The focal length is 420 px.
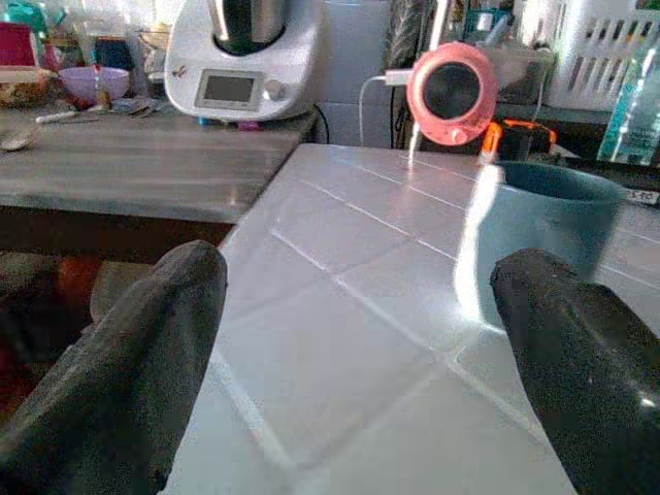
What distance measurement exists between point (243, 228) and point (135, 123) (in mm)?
537

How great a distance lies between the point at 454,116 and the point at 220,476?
623 mm

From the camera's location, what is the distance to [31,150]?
57.0cm

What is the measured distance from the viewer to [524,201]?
0.211 m

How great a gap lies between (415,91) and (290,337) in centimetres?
52.7

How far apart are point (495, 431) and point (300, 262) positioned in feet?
0.578

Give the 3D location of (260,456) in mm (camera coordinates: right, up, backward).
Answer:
(-27, -85, -164)

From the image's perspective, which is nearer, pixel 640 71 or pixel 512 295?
pixel 512 295

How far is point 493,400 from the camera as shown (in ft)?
0.658

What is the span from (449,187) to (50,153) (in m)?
0.533

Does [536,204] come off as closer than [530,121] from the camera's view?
Yes

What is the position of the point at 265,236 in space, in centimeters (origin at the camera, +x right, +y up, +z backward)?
(-5.3, 0.4, -35.5)

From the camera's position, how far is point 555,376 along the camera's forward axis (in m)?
0.075

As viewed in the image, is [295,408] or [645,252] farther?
[645,252]

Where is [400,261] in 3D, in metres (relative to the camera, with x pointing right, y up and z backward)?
(0.056, -0.016, -0.327)

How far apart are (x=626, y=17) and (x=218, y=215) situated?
0.646 meters

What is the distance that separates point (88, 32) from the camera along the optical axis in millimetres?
982

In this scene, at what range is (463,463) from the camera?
16.7cm

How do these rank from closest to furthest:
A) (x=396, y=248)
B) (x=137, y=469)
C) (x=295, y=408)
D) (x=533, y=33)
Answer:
(x=137, y=469) < (x=295, y=408) < (x=396, y=248) < (x=533, y=33)

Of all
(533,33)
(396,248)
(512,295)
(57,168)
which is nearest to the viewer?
(512,295)

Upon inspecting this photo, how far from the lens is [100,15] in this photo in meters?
0.980

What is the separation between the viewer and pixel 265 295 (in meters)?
0.271

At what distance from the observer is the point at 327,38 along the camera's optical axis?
830 mm
